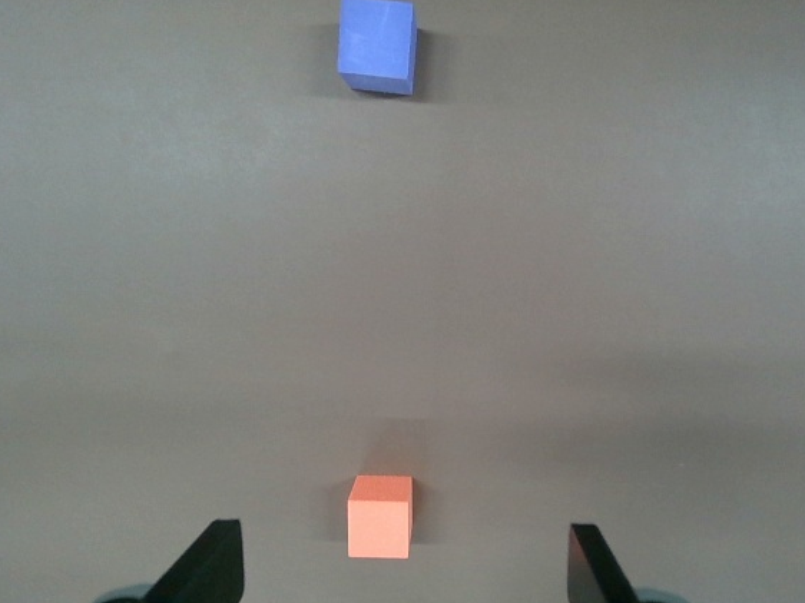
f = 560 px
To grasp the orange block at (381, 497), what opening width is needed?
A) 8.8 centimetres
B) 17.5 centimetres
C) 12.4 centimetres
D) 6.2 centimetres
D) 6.2 centimetres

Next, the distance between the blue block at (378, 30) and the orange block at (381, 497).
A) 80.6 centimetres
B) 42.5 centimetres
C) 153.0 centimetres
B) 42.5 centimetres

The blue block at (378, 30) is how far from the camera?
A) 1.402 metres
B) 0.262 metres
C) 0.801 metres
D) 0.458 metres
D) 0.458 metres

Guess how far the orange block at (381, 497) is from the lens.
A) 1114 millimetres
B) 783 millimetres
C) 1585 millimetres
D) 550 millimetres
D) 550 millimetres

